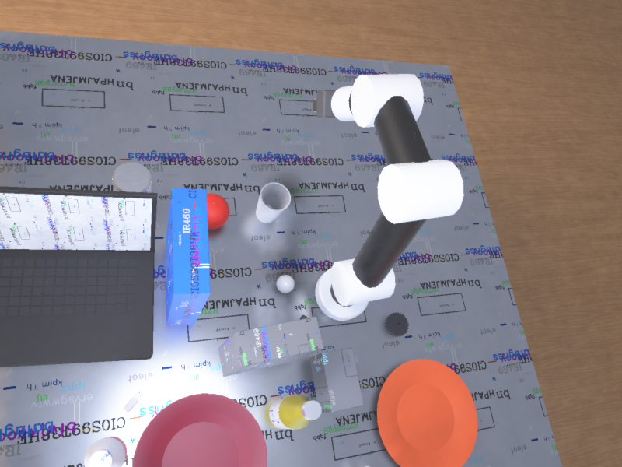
Tell me how far into the scene the plug at x=133, y=402 sits, measured from the camera.
A) 68.4 in
B) 37.4 in
C) 20.5 in
B
Tell me how far into the scene the point at x=230, y=295 sits, measured from the camera.
A) 42.9 in
B) 82.0 in
A
Tell me how far into the scene the laptop at x=75, y=275 sits, measured from the camera.
A) 26.0 in
B) 39.2 in
B
Tell me how far into the scene the point at x=238, y=421 sits, measured from the camera.
A) 39.1 in
B) 70.2 in
C) 21.8 in
A
Tell me how far into the scene the box at x=336, y=380 sits, measured from the camera.
A) 88.6 in
B) 59.3 in
C) 39.7 in
D) 26.6 in
C
